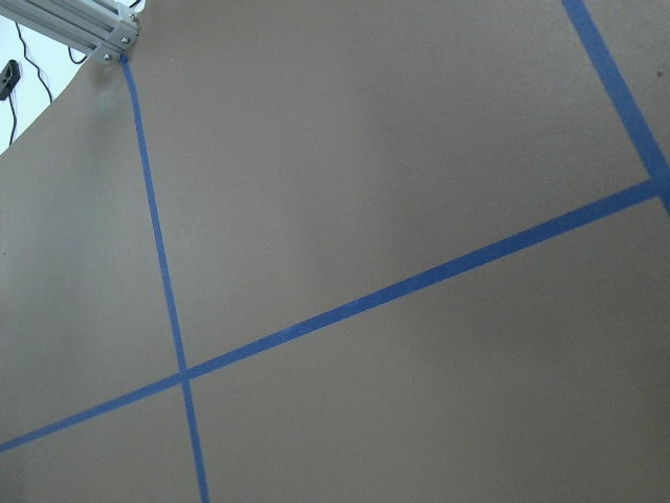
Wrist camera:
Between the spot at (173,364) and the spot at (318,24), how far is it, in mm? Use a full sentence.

Measured point to point, the spot at (318,24) and the spot at (173,364) are 328mm apart.

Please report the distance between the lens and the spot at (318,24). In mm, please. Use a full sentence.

The camera's distance to the spot at (318,24) comes out to 399mm.

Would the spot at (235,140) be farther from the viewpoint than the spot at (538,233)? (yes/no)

yes

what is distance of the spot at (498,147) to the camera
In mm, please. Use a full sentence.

The camera's distance to the spot at (498,147) comes out to 308mm.

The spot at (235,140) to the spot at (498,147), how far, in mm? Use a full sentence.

As the crow flies, the spot at (235,140) to the spot at (498,147) is 237mm.

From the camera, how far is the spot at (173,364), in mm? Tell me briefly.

From the lens, the spot at (173,364) is about 452mm away.

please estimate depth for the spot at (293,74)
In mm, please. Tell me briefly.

The depth at the spot at (293,74) is 408mm.

